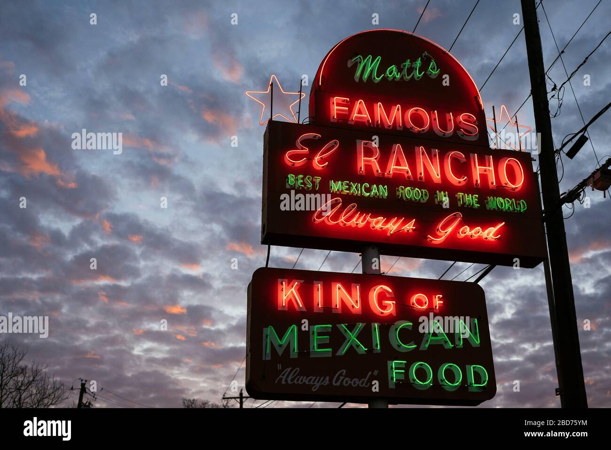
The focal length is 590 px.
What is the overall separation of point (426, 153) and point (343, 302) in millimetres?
4132

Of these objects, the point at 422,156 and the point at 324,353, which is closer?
the point at 324,353

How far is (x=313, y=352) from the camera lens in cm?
1096

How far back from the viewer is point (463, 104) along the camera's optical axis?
47.1 ft

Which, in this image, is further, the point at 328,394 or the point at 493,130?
the point at 493,130

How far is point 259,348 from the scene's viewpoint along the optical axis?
425 inches

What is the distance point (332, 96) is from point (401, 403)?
22.4 feet

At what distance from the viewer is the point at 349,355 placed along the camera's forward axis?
11.1 m

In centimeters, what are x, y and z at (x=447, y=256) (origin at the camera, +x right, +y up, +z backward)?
(309, -68, -1277)

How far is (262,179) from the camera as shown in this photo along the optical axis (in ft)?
41.3

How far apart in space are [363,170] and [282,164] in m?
1.79

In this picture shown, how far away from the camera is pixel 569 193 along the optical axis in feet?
33.8

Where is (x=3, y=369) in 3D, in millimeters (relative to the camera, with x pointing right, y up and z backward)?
(-17276, -8254, -33594)

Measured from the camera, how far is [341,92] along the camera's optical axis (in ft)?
44.5

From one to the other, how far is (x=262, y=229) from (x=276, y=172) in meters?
1.22

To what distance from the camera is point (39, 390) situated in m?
34.5

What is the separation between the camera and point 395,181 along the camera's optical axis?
1282 cm

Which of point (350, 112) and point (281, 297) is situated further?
point (350, 112)

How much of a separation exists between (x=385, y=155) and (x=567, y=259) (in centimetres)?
463

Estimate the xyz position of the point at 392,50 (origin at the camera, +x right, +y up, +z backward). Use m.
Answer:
(2.13, 4.28, -14.40)

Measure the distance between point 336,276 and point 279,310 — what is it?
56.1 inches
